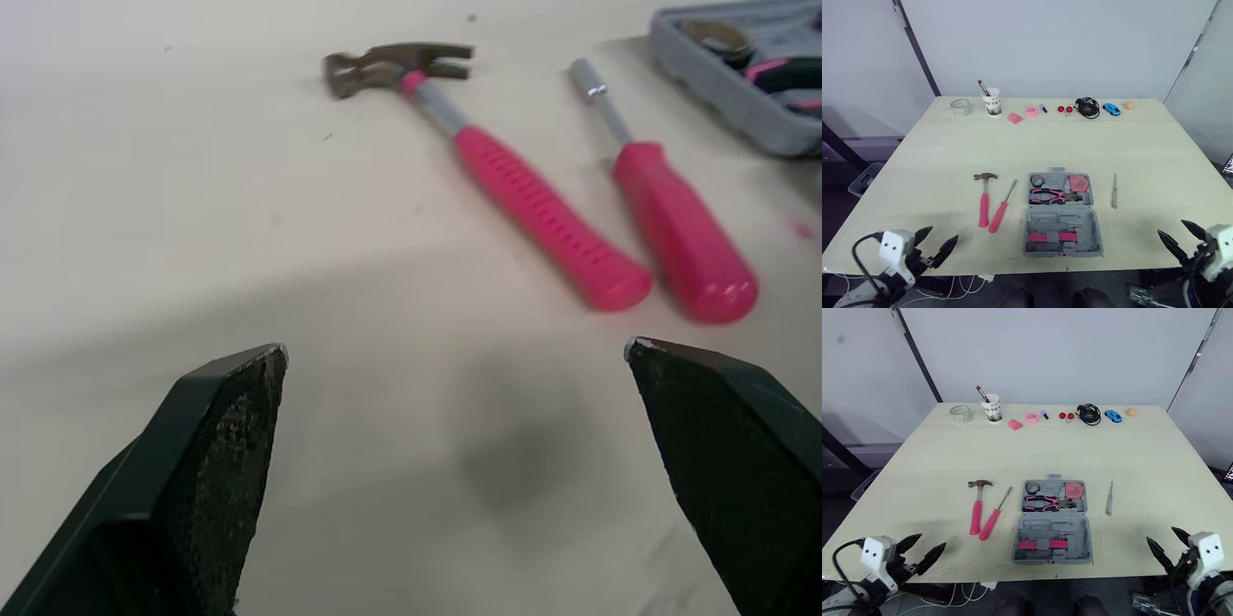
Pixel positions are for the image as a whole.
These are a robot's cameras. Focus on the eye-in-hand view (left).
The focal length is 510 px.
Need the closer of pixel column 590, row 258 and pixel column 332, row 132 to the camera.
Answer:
Pixel column 590, row 258 is the nearer one.
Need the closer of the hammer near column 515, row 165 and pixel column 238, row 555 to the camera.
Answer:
Pixel column 238, row 555 is the nearer one.
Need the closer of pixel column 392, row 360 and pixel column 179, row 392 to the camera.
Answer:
Pixel column 179, row 392 is the nearer one.
